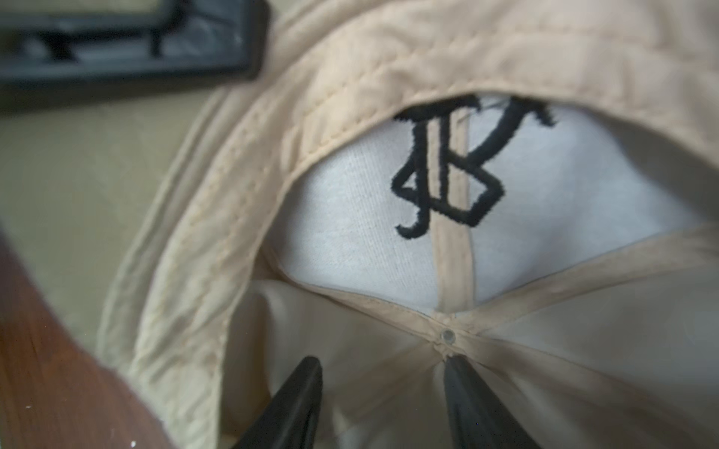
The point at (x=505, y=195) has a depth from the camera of 7.6cm.
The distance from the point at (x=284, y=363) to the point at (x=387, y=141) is 8.7cm.
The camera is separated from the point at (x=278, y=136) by 6.0cm.
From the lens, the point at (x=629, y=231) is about 8.3cm away.
